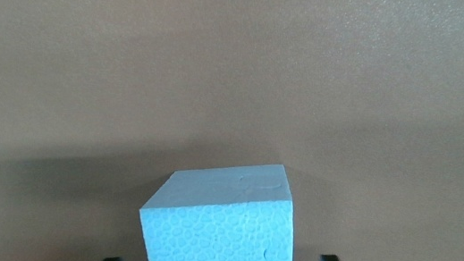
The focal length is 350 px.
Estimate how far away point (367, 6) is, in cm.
17.6
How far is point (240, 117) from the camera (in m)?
0.186
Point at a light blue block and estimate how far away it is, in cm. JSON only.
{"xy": [219, 239], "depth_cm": 12.7}
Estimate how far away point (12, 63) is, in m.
0.187
